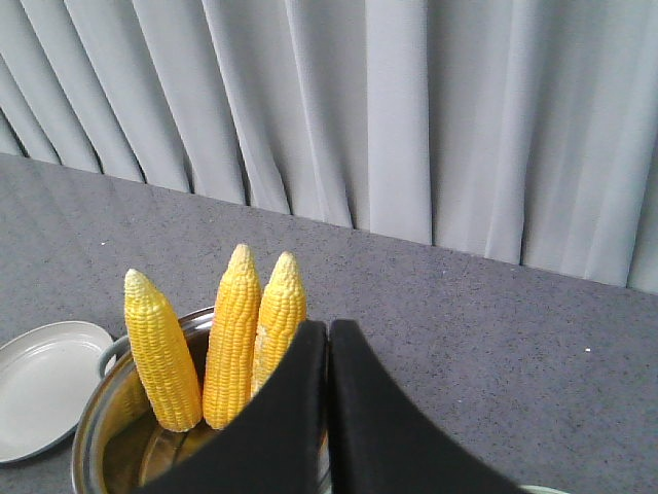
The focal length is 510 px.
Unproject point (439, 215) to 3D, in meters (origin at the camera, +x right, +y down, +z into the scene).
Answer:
(0.161, -0.023, 0.736)

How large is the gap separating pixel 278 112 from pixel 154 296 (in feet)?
1.335

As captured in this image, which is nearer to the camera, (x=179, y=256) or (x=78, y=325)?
(x=78, y=325)

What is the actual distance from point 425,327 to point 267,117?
15.26 inches

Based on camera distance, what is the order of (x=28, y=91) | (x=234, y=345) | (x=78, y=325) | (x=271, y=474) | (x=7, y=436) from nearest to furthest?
(x=271, y=474) < (x=234, y=345) < (x=7, y=436) < (x=78, y=325) < (x=28, y=91)

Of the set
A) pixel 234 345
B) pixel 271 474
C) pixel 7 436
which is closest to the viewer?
pixel 271 474

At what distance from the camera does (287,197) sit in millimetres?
868

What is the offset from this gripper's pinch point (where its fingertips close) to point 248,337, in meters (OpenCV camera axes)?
(-0.076, 0.070, 0.363)

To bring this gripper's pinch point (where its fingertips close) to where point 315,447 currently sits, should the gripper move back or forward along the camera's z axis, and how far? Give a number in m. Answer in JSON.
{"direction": "back", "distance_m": 0.052}

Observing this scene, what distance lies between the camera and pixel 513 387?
22.51 inches

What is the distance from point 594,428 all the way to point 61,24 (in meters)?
0.950

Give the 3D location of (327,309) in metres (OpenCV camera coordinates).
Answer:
(-0.002, 0.107, 0.698)

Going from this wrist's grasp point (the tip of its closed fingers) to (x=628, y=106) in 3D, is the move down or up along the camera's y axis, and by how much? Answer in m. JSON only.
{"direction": "up", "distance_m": 0.157}

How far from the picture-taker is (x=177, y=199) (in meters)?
0.969

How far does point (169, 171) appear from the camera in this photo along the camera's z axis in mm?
966

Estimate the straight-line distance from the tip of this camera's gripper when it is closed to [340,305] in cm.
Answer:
58.4

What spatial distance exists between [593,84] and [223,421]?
0.503m

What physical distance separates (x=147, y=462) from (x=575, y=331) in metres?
0.498

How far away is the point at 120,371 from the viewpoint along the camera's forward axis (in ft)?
1.593

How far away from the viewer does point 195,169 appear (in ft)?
3.011

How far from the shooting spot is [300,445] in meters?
0.068

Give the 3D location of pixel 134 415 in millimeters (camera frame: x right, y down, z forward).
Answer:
(-185, 175, 488)

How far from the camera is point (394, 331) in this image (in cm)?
65.4

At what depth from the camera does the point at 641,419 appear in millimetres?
522

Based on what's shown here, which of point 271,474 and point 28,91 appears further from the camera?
point 28,91

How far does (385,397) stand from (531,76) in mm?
535

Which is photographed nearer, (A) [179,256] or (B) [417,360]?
(B) [417,360]
